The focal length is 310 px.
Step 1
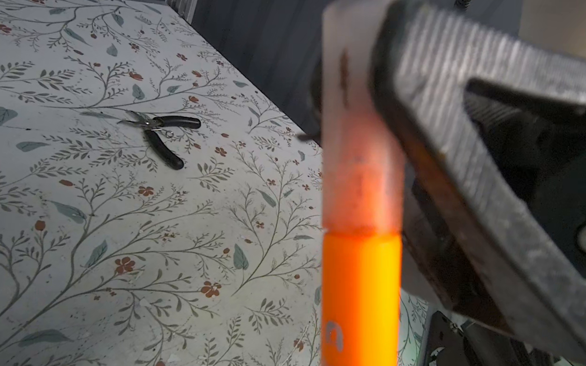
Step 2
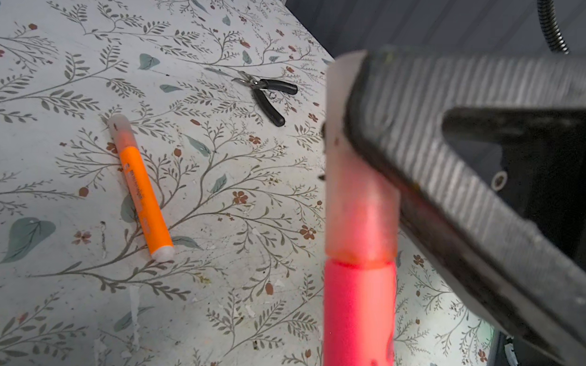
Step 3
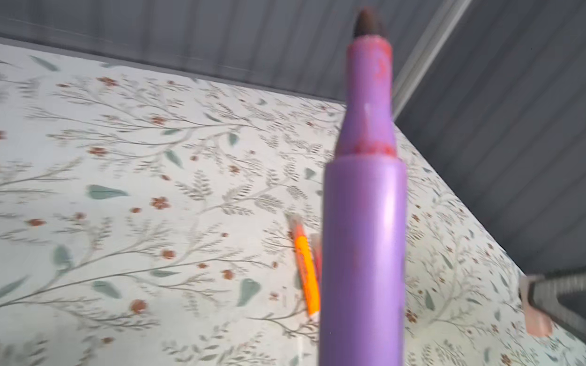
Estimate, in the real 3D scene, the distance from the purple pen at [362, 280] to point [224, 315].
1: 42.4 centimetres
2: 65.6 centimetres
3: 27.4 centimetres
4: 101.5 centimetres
3
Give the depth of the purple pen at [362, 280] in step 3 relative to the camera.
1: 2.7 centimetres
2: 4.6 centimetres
2
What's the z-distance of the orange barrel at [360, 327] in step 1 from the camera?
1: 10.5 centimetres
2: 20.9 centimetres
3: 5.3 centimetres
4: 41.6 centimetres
3
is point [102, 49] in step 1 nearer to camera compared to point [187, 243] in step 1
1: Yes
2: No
2
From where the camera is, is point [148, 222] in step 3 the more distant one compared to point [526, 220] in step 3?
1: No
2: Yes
1
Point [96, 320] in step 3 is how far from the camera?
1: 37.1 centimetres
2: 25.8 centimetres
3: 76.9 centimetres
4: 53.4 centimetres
2
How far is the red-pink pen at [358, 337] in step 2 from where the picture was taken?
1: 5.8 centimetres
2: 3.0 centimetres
1
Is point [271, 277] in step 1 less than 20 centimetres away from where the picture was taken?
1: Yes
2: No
2
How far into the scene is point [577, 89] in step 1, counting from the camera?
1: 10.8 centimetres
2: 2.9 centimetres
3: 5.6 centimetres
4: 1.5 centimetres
3
